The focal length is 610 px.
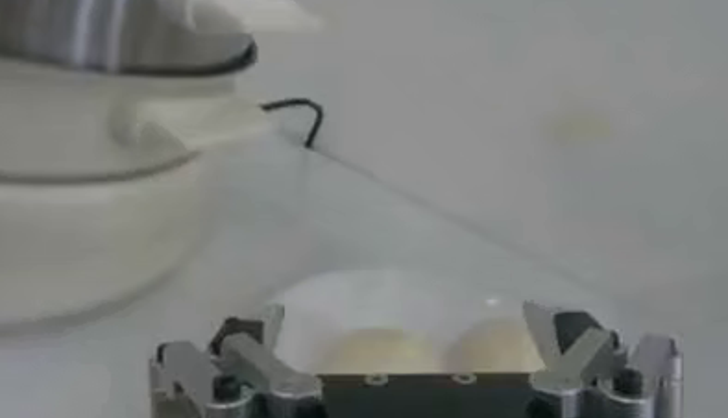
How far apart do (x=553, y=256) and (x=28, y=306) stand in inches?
19.44

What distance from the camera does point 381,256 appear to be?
52.5cm

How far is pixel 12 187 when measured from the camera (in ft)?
0.903

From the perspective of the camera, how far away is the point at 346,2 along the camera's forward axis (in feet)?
2.096

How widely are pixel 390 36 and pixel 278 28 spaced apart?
36.6 cm

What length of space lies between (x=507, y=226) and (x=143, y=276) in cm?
40.4

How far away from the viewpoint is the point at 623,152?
59.2 centimetres

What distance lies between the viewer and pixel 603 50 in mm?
572

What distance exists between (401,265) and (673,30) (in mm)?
332

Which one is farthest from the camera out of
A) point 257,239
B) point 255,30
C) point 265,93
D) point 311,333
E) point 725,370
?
point 265,93

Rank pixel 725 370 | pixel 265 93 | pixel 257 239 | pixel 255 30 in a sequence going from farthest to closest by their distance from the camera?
1. pixel 265 93
2. pixel 725 370
3. pixel 257 239
4. pixel 255 30

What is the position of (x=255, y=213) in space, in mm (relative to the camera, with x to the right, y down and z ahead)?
(-90, 3, 517)

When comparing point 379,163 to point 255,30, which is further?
point 379,163

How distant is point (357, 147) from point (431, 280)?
0.249 meters

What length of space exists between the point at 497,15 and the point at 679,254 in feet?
0.977

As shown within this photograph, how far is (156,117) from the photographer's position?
27.9cm

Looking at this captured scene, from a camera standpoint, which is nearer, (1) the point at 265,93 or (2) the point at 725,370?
(2) the point at 725,370

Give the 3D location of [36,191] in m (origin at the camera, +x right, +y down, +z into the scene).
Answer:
(-0.148, -0.008, 0.280)

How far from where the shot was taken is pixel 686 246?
0.599 metres

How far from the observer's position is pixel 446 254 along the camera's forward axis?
1.879ft

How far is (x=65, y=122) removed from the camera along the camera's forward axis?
0.881ft

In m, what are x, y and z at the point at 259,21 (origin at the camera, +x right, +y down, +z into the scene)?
(-0.046, -0.084, 0.270)
